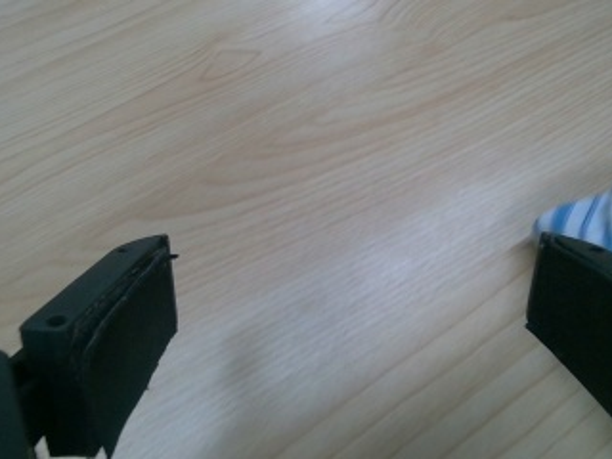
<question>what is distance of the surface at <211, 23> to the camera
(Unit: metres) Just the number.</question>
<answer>0.209</answer>
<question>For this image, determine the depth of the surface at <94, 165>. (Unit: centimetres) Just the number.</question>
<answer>17.8</answer>
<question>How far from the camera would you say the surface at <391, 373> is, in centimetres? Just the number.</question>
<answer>14.2</answer>
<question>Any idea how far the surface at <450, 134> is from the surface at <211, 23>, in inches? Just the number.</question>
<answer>5.1</answer>
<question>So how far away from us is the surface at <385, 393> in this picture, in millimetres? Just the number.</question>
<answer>139</answer>
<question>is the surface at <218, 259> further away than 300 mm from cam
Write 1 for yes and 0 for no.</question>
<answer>0</answer>
